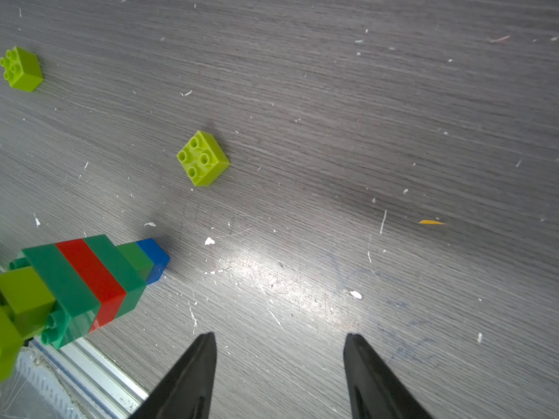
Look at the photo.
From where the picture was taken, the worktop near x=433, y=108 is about 15 centimetres away.
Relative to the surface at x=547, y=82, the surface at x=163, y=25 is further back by 10 centimetres.
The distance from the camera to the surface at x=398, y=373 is 17 centimetres.
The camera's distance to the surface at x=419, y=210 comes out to 16 centimetres.
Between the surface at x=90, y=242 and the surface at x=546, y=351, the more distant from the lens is the surface at x=90, y=242.
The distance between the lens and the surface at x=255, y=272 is 21 centimetres.
